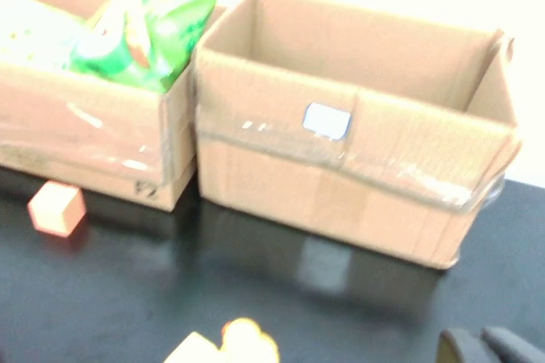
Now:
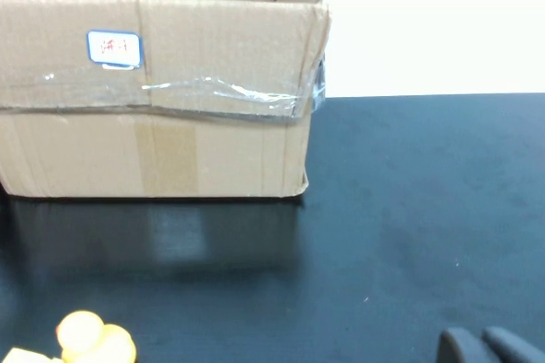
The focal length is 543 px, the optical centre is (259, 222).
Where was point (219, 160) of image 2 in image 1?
[381, 221]
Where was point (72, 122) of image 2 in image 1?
[272, 161]
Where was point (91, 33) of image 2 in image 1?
[312, 104]
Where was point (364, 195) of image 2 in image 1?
[505, 285]
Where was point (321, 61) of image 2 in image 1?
[503, 174]
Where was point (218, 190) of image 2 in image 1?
[372, 243]
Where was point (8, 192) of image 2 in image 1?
[201, 195]
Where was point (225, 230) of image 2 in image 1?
[368, 280]
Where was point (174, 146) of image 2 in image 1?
[347, 200]
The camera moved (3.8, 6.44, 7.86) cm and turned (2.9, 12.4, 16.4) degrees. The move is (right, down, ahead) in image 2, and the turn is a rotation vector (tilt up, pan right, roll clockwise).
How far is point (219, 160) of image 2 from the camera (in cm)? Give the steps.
Match in image 1: (381, 221)
Lens distortion: small
With the camera's turn undone = (381, 221) rotated by (-2.9, -12.4, -16.4) degrees = (262, 231)
Parallax in y = 231 - 160 = 71 px
Pixels from centre = 231 - 222 = 9 px
Depth = (focal length * move down - pixels from centre * move ahead) / parallax = (543 * 6.44 - 9 * 7.86) / 71 = (3496.92 - 70.74) / 71 = 3426.18 / 71 = 48.3 cm
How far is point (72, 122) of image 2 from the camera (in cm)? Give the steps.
Match in image 1: (272, 161)
Lens distortion: small
With the camera's turn undone = (272, 161) rotated by (-2.9, -12.4, -16.4) degrees = (141, 203)
Parallax in y = 203 - 122 = 81 px
Pixels from centre = 203 - 222 = -19 px
Depth = (focal length * move down - pixels from centre * move ahead) / parallax = (543 * 6.44 - (-19) * 7.86) / 81 = (3496.92 - (-149.34)) / 81 = 3646.26 / 81 = 45.0 cm
